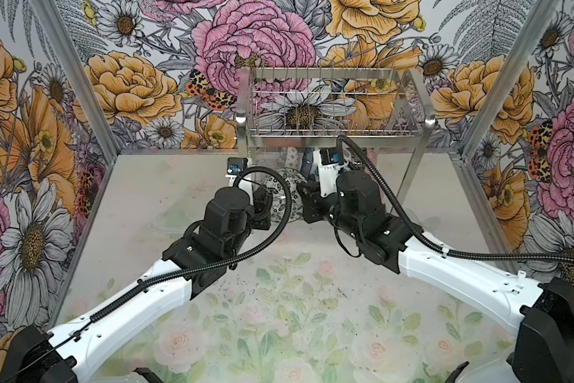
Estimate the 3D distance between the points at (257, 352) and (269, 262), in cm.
22.1
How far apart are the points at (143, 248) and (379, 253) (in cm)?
66.5
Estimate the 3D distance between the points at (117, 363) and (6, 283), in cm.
28.8
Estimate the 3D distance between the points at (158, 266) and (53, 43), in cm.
71.6
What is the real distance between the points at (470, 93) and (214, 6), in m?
0.780
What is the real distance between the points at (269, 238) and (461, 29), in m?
0.799
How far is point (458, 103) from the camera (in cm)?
114.6
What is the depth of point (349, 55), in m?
1.011
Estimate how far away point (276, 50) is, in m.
0.998
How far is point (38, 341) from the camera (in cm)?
41.9
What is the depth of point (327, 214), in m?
0.694
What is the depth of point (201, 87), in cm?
107.5
